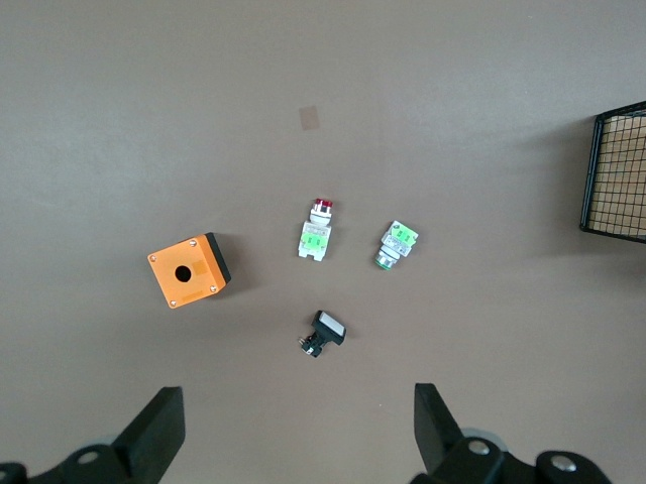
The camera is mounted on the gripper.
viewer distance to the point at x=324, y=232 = 52.5 centimetres.
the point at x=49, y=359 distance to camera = 59.7 centimetres.
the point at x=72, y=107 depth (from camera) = 53.2 centimetres.
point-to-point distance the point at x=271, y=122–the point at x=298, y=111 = 4.0 centimetres.
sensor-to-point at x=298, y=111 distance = 52.5 centimetres.
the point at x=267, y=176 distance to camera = 54.1 centimetres.
